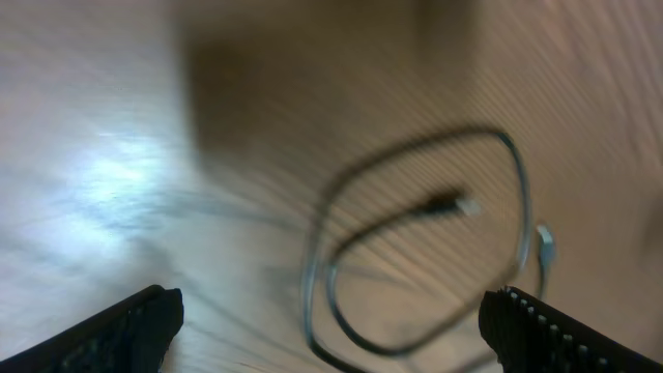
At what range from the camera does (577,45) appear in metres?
0.21

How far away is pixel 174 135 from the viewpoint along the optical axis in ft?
0.52

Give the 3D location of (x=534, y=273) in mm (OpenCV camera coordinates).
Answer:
(167, 72, 278)

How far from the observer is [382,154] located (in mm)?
198

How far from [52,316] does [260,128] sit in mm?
143

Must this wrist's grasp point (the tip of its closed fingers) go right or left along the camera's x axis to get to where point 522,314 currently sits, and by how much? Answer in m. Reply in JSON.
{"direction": "right", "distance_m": 0.048}

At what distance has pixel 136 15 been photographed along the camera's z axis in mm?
140

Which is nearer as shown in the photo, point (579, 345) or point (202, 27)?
point (579, 345)

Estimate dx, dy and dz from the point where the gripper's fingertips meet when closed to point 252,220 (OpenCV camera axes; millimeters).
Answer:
(-44, -15, 91)

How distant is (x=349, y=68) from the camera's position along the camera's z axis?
175 millimetres

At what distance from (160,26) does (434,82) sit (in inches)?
5.58

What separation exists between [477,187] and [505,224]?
4.5 cm

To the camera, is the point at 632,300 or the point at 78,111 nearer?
the point at 78,111

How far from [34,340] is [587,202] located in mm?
379

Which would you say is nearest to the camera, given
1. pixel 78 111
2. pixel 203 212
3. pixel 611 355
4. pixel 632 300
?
pixel 611 355

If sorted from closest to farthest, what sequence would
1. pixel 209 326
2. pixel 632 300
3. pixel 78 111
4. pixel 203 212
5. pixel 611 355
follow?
1. pixel 611 355
2. pixel 78 111
3. pixel 203 212
4. pixel 209 326
5. pixel 632 300

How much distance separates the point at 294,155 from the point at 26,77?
0.12 m

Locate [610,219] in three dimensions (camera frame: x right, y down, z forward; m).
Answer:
(0.239, 0.028, 0.287)

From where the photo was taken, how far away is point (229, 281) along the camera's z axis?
0.19 meters

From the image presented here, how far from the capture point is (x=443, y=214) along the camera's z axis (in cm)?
22.7

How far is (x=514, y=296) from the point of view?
8.8 cm

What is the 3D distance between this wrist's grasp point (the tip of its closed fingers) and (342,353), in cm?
17.0

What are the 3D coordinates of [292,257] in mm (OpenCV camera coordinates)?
(-25, 42, 202)

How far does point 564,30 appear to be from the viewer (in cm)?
20.8

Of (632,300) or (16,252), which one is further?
(632,300)

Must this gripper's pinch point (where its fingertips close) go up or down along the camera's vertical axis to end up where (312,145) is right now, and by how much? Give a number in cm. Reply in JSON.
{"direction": "up", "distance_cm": 5.6}

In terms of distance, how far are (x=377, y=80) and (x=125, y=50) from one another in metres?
0.12
